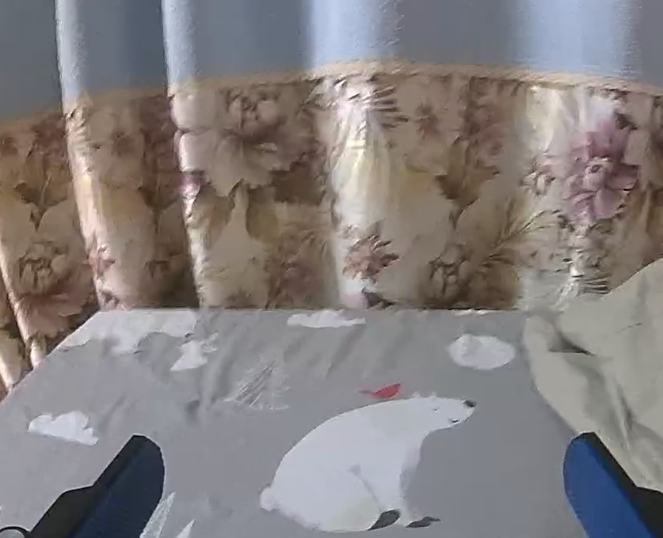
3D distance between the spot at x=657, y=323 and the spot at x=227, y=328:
394 mm
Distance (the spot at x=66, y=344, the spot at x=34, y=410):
122 mm
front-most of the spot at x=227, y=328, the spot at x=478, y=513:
the spot at x=478, y=513
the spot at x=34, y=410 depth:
371 mm
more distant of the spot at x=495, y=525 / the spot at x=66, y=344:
the spot at x=66, y=344
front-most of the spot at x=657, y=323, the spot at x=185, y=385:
the spot at x=657, y=323
